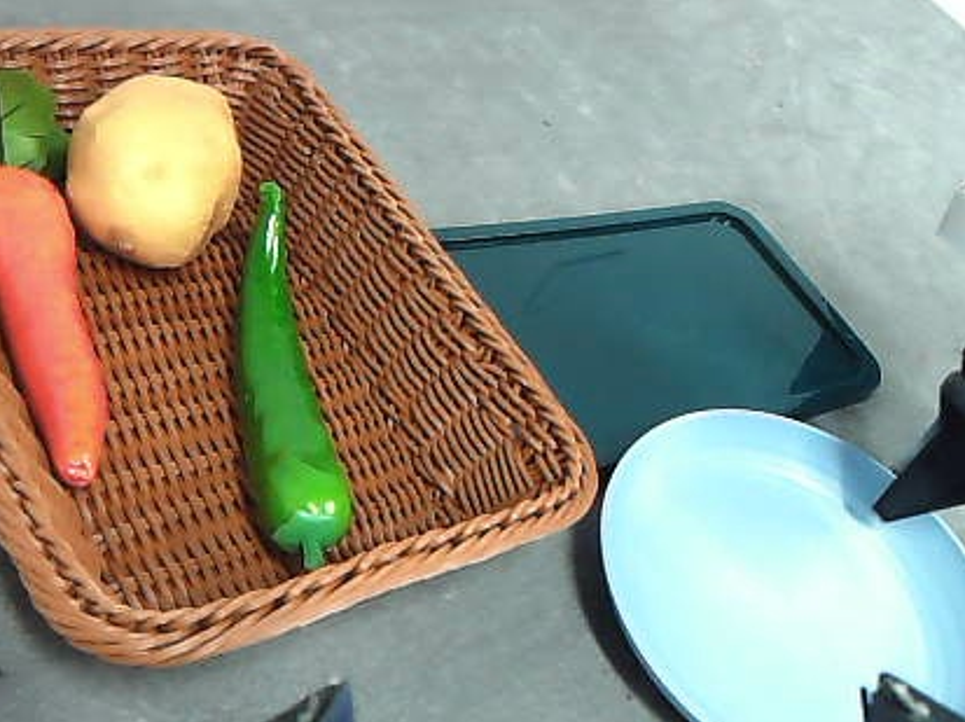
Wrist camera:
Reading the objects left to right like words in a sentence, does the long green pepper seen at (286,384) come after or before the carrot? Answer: after
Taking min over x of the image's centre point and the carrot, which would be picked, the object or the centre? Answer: the object
